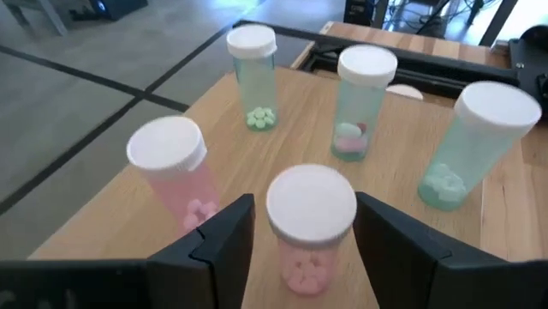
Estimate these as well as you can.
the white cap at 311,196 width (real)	1.1 in.
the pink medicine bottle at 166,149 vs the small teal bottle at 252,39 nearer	The pink medicine bottle.
